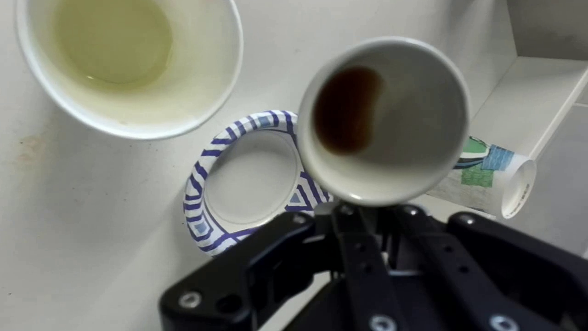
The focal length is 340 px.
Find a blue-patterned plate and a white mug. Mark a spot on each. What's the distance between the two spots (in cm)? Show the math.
Blue-patterned plate: at (250, 179), depth ≈ 33.0 cm
White mug: at (409, 106), depth ≈ 14.7 cm
Offset in the image plane ≈ 10.2 cm
Depth offset = 33.0 - 14.7 = 18.3 cm
Total distance = sqrt(offset in the image plane^2 + depth offset^2) = sqrt(10.2^2 + 18.3^2) = 21.0 cm
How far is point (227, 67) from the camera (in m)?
0.175
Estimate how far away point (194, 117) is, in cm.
17.1
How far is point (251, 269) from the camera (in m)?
0.099
